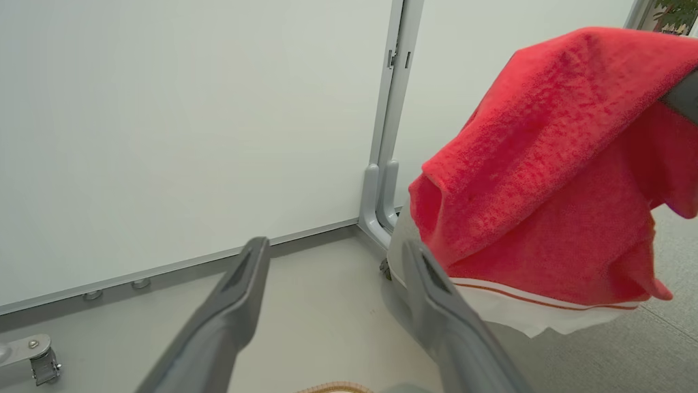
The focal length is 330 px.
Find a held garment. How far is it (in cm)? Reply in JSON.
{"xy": [557, 179], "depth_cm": 19.7}
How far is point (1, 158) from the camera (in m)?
0.47
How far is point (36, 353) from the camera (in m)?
0.52
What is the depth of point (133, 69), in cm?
50.0
